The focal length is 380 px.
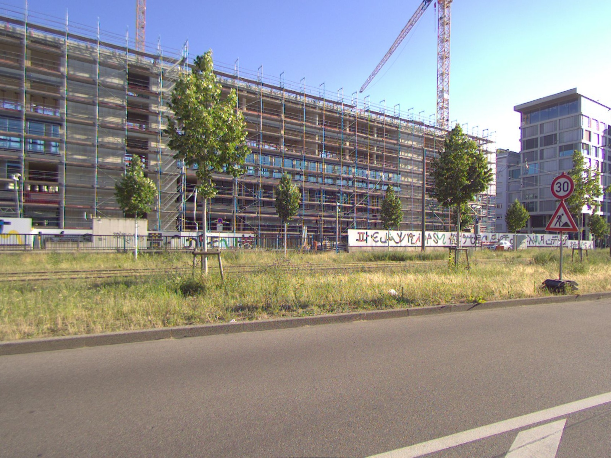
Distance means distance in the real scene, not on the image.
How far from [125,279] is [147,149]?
33253 mm

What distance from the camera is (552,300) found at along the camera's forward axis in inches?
332

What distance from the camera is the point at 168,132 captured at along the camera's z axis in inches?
371

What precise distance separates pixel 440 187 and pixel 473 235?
134 ft

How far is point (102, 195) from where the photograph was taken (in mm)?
39777

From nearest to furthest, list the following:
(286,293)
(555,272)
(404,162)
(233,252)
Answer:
(286,293)
(555,272)
(233,252)
(404,162)

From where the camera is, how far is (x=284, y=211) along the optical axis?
90.4 ft

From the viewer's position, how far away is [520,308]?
23.6 feet

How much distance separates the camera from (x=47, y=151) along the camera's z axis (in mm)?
36075

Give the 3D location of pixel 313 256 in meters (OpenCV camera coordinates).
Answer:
(0.58, 1.90, 26.93)

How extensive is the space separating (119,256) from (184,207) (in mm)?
23367

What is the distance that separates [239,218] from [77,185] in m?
17.2

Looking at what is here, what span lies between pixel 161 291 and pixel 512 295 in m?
7.75

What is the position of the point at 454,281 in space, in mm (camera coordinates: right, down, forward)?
(3831, 1288, 9470)

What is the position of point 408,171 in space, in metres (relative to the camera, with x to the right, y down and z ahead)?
(17.45, -9.36, 62.60)

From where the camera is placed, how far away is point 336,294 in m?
7.89

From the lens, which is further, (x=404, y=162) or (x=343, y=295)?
(x=404, y=162)

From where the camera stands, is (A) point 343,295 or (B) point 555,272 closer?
(A) point 343,295

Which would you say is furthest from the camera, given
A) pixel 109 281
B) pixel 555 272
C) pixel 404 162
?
pixel 404 162

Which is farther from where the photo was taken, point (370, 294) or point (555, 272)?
point (555, 272)

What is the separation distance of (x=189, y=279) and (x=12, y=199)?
34972mm

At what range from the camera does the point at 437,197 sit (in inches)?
575

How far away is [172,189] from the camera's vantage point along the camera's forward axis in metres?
41.6
